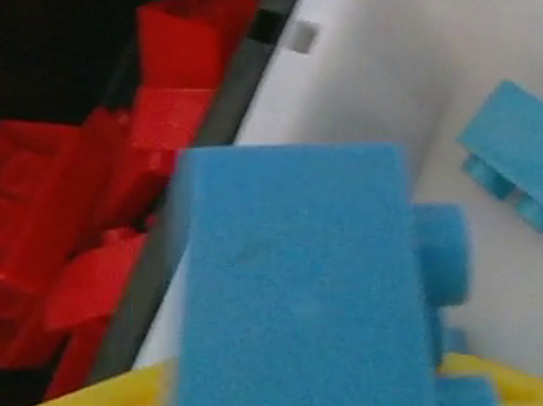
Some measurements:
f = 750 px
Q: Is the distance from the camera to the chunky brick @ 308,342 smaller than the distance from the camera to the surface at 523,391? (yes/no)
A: yes
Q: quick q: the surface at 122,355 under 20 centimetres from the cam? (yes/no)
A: yes
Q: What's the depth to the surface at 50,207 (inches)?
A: 9 inches
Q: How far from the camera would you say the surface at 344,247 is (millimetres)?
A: 61 millimetres
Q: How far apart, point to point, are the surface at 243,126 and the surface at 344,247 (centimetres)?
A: 9 centimetres
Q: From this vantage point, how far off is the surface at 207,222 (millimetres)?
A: 64 millimetres
